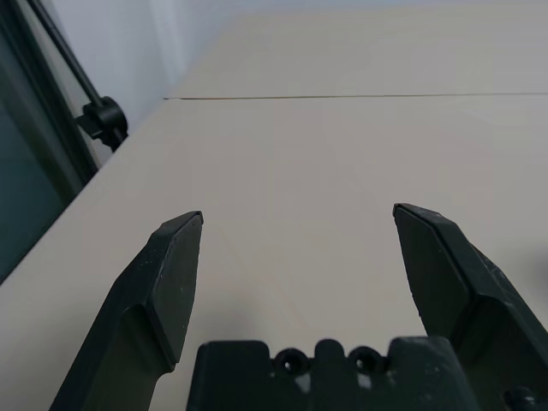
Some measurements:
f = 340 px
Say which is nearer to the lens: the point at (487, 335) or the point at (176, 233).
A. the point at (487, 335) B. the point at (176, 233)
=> A. the point at (487, 335)
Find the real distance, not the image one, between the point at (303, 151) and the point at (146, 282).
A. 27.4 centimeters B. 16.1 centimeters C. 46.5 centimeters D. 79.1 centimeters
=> A. 27.4 centimeters
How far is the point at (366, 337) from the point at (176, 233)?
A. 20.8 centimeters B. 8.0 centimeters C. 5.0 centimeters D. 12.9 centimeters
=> D. 12.9 centimeters
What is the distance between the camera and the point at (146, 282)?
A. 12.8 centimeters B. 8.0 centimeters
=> B. 8.0 centimeters
